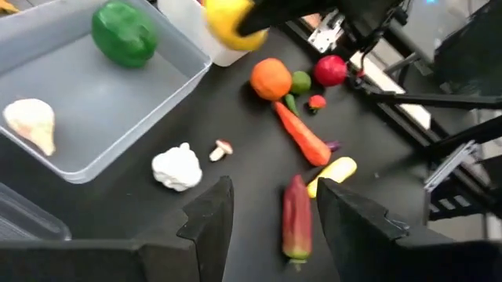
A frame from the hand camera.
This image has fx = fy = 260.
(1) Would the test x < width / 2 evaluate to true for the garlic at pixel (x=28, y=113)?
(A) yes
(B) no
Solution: (A)
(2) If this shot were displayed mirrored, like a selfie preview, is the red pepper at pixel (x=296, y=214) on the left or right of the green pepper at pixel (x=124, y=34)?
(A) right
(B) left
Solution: (B)
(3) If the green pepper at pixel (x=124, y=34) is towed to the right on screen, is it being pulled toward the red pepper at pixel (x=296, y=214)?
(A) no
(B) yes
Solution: (B)
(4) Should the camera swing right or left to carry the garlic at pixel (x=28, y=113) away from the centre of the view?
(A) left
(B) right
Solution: (B)
